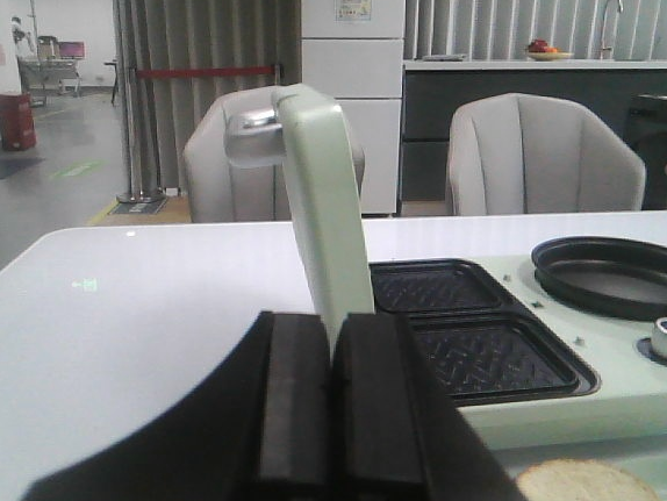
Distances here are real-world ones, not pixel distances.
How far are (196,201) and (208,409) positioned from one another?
1.507 metres

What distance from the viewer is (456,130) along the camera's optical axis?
54.18 inches

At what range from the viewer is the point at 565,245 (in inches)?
23.71

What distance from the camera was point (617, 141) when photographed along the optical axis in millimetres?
1375

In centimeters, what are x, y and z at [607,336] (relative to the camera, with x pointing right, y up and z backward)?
(21.3, -6.7, -45.1)

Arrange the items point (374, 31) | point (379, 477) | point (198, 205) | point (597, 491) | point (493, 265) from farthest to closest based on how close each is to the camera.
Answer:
point (374, 31) → point (198, 205) → point (493, 265) → point (597, 491) → point (379, 477)

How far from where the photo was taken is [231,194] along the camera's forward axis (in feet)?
5.297

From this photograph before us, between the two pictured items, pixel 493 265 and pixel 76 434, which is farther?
pixel 493 265

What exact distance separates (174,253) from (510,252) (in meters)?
0.471

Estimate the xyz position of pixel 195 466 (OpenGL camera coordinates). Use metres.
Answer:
(-0.016, -0.025, -0.068)

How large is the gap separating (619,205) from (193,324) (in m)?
1.153

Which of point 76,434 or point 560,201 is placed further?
point 560,201

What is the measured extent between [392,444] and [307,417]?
0.014 meters

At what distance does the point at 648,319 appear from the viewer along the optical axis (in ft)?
1.545

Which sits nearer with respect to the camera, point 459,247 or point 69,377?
point 69,377

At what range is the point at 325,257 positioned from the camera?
1.032ft

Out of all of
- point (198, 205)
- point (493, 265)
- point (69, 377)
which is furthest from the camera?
point (198, 205)

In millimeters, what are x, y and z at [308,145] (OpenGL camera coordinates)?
(-13, 56, -301)

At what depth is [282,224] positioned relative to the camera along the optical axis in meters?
0.926

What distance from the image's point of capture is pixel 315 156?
30.1 cm

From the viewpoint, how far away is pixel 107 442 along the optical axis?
1.388 feet

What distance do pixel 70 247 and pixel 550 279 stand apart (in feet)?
2.142

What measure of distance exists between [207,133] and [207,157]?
0.220ft
